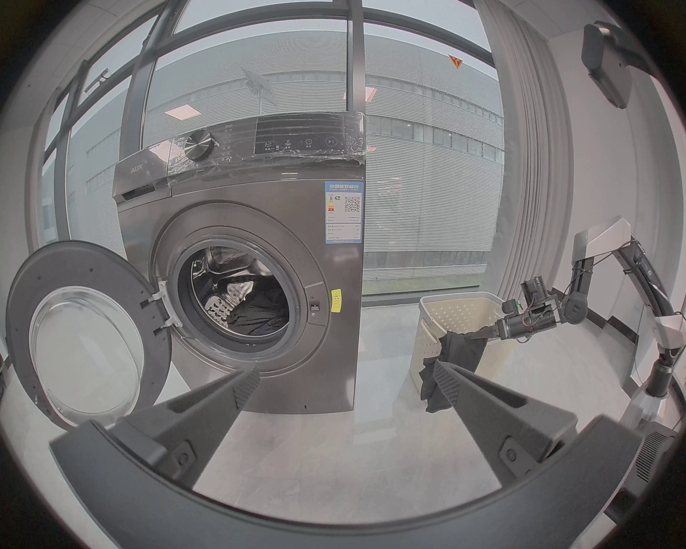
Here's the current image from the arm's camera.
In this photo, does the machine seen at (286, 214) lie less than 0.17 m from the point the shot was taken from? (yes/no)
no
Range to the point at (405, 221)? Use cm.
111.2 cm
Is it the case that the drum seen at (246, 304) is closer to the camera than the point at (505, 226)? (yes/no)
yes
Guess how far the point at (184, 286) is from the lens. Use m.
0.381 m
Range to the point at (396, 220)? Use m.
1.105 m
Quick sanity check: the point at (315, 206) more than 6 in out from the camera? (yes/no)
yes
